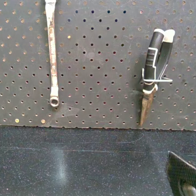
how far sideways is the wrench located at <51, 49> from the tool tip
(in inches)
Left by 2.3 inches.
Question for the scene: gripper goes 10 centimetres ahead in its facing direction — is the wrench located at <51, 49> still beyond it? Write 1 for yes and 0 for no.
1
